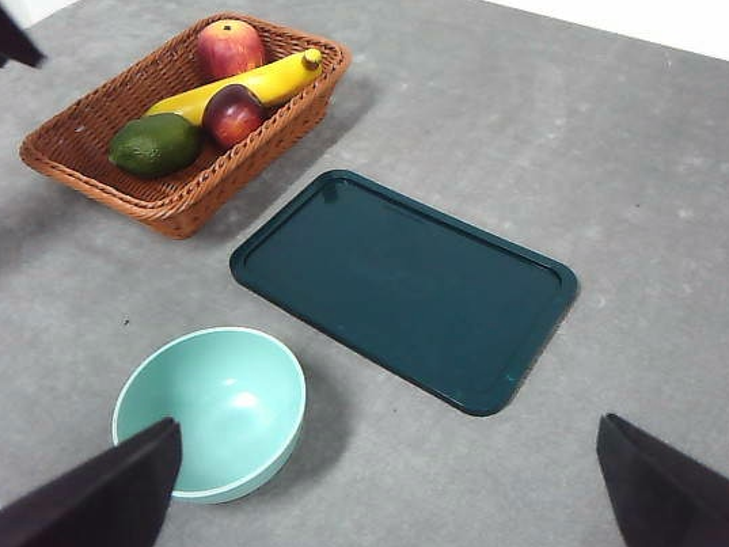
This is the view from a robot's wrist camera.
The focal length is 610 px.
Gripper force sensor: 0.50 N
Depth to the red apple at (228, 45), please. (in m) No need to be exact.
0.67 metres
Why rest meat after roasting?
To help it keep its juices
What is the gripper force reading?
The gripper force sensor reads 0.50 N.
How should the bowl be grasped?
Gently, by its rim
How far back from the lens is point (466, 262)? (in m) No need to be exact.
0.52 metres
what depth is point (414, 437) at
(in m) No need to be exact.
0.43 metres
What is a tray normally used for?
Carrying or serving items
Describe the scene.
A brown woven basket holding a banana, an avocado and two reddish round fruits sits on a grey surface. Nearby are an empty dark teal tray and an empty mint-green bowl. Dark gripper fingers show at the lower edges of the photo.
Where along the depth axis is the avocado at (154, 141), counting from the camera? (in m) No need to be exact.
0.59 metres
